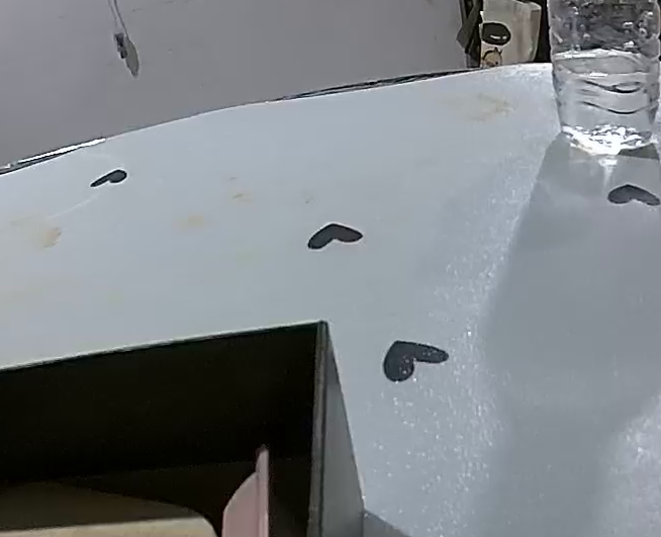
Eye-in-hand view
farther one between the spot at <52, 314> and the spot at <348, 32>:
spot at <348, 32>
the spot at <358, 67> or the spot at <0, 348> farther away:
spot at <358, 67>
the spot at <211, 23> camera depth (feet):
4.1
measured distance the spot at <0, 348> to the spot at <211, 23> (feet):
3.4
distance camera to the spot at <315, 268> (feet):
1.2
